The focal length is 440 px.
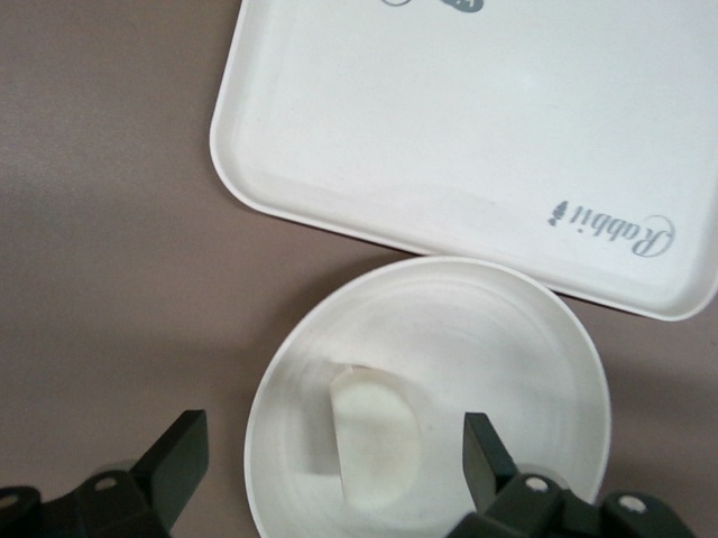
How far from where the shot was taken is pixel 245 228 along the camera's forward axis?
0.219m

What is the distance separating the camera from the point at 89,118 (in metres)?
0.201

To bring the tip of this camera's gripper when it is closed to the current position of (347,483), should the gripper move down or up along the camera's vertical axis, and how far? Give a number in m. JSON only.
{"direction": "down", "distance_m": 0.042}

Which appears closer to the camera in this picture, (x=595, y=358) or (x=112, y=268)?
(x=112, y=268)

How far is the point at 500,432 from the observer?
0.830 ft

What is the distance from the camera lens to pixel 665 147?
26.1 cm

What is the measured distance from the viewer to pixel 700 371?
28.0 cm

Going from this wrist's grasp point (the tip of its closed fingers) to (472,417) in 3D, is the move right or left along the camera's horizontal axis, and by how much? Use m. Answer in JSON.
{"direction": "right", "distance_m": 0.046}

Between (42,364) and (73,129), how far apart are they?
112 millimetres

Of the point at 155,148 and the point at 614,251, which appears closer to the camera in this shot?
the point at 155,148

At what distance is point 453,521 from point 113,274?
23.1 cm

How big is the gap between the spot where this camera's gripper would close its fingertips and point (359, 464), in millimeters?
62

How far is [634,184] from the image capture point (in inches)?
10.19

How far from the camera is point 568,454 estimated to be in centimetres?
24.9

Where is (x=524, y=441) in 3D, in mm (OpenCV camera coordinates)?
(95, 98, 254)

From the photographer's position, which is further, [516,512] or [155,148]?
[155,148]

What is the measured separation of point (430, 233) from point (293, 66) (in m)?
0.110

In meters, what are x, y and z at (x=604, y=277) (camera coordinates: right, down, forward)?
(0.146, 0.002, 0.260)

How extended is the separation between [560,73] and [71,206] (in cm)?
26.4

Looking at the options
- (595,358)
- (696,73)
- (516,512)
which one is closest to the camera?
(516,512)

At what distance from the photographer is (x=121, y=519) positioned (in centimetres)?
9.0

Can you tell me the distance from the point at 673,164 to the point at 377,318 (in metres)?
0.206

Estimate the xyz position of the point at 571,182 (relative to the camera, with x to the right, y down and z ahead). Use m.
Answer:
(0.121, -0.053, 0.250)

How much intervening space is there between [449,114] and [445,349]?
128 mm

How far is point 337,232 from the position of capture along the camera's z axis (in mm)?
228

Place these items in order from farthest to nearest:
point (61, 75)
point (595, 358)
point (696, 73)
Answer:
1. point (696, 73)
2. point (595, 358)
3. point (61, 75)

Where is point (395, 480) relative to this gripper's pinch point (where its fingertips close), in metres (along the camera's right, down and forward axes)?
(0.027, 0.042, 0.054)
